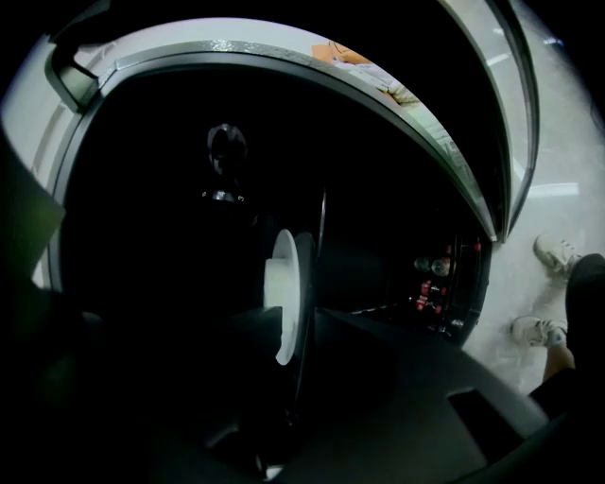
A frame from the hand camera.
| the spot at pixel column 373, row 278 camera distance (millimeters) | 441 |
